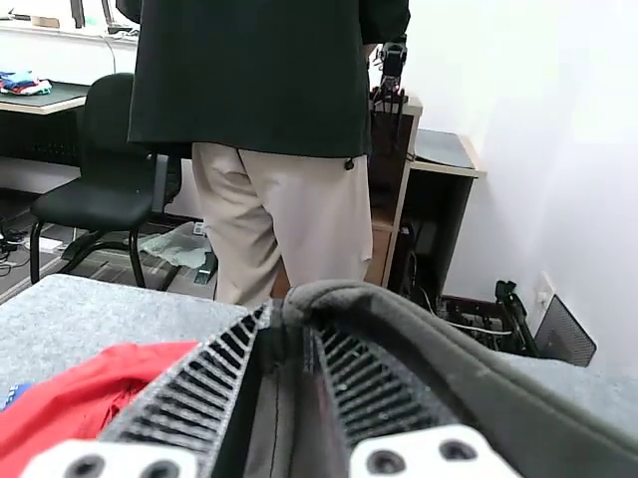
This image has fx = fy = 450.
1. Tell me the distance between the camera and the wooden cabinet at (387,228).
Somewhere near 1.26m.
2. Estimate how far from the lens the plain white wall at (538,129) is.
1.33m or so.
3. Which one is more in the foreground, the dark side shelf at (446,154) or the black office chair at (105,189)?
Looks like the dark side shelf.
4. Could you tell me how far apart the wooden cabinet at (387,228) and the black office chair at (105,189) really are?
Estimated: 1.28m.
